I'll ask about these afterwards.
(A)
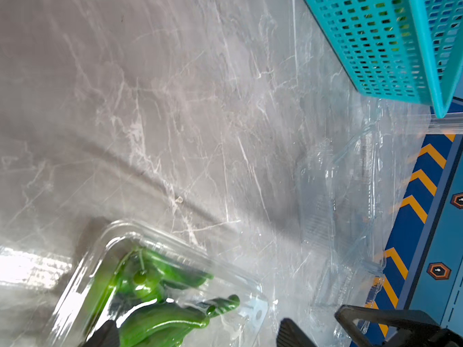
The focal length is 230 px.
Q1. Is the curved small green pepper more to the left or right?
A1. left

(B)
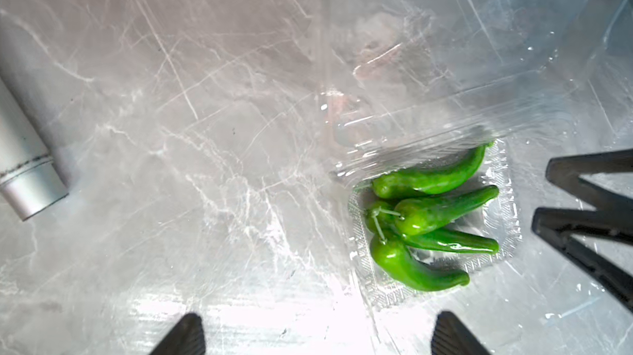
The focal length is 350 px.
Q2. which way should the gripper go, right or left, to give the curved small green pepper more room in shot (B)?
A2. left

